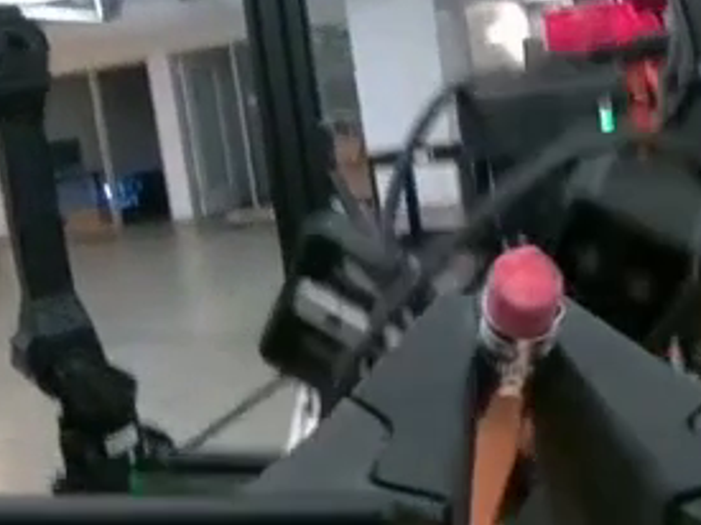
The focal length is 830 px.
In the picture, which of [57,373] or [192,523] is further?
[57,373]

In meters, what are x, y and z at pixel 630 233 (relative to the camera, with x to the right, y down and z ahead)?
(0.085, -0.009, 0.242)

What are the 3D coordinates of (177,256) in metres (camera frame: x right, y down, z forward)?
(-1.065, -0.051, 5.254)

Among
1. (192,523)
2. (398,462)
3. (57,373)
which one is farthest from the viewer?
(57,373)

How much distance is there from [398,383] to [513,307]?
0.016 meters

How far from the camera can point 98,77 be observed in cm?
511.4

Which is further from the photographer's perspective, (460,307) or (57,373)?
(57,373)

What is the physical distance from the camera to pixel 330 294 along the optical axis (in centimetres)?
28.6

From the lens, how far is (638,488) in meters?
0.065

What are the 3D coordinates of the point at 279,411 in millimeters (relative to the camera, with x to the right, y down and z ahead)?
(-251, 537, 3099)

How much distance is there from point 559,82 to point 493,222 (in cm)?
6.1

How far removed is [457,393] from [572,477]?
0.018 metres

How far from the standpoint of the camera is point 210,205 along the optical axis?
17.152ft

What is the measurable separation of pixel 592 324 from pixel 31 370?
0.651 meters

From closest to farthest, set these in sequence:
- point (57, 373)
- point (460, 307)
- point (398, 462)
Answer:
point (398, 462), point (460, 307), point (57, 373)

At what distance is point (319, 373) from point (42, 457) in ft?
10.046

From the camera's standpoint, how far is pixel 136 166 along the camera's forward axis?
17.003 feet

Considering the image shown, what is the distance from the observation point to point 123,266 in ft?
17.434

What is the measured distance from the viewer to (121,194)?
5.221 meters

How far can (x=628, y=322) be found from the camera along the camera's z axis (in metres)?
0.255

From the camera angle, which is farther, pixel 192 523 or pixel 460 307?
pixel 460 307

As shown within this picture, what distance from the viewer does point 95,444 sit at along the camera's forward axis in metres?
0.712

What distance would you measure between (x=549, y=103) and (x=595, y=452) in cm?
25.0
